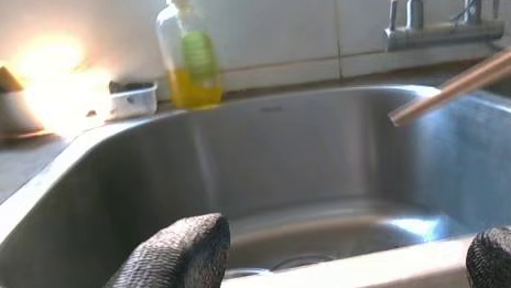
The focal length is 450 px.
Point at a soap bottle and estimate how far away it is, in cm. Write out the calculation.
Location: (191, 62)
Edge pixels: (159, 36), (205, 26)
Span in pixels = sqrt((205 - 159)**2 + (36 - 26)**2) = 47 px
Physical span ~ 6.0 cm
Depth = focal length * physical span / span in pixels = 450 * 6.0 / 47 = 57.4 cm
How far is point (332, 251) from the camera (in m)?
0.61
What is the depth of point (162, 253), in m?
0.07
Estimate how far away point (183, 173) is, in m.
0.59
